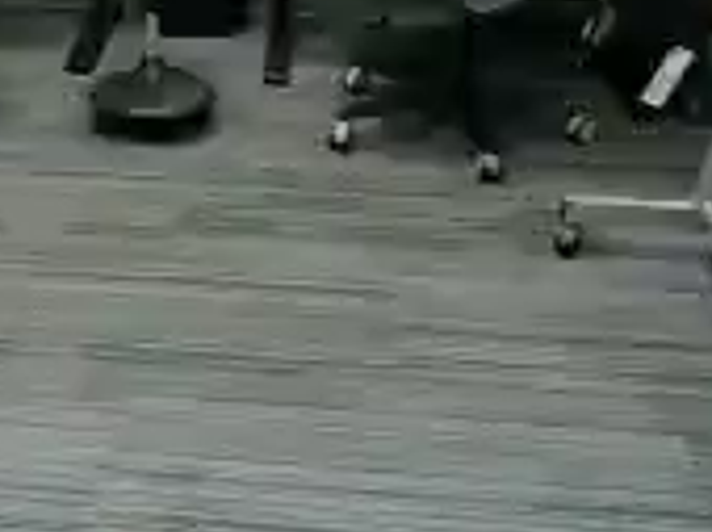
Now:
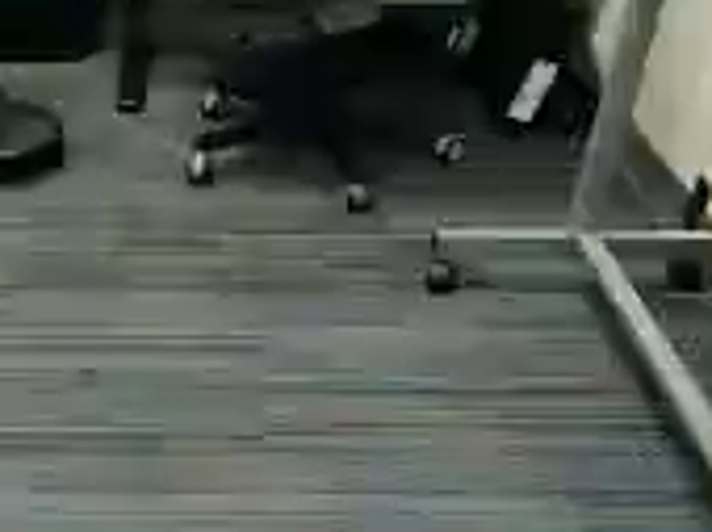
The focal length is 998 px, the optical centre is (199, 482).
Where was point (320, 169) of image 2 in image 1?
[455, 141]
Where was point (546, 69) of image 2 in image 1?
[682, 56]
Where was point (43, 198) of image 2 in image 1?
[197, 156]
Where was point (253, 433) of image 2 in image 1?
[387, 366]
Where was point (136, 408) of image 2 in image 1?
[280, 338]
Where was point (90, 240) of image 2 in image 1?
[239, 194]
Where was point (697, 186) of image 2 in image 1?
out of view
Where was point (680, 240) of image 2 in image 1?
out of view
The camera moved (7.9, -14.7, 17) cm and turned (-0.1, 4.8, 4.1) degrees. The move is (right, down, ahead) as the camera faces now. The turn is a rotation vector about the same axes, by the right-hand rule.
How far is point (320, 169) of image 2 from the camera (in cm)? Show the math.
Same point in image 1: (455, 141)
Lens distortion: small
With the camera's turn undone = (455, 141) rotated by (0.1, -4.8, -4.1) degrees = (343, 131)
Parallax in y = 131 - 169 = -38 px
Pixels from centre = 131 - 482 = -351 px
Depth = (focal length × move down - pixels from centre × move ahead) / parallax = (998 × (-14.7) - (-351) × 17) / (-38) = (-14670.6 - (-5967)) / (-38) = -8703.6 / (-38) = 229.0 cm
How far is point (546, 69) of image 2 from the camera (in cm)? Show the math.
Same point in image 1: (682, 56)
Lens distortion: small
With the camera's turn undone = (682, 56) rotated by (0.1, -4.8, -4.1) degrees = (553, 39)
Parallax in y = 39 - 69 = -30 px
Pixels from centre = 39 - 482 = -443 px
Depth = (focal length × move down - pixels from centre × move ahead) / parallax = (998 × (-14.7) - (-443) × 17) / (-30) = (-14670.6 - (-7531)) / (-30) = -7139.6 / (-30) = 238.0 cm
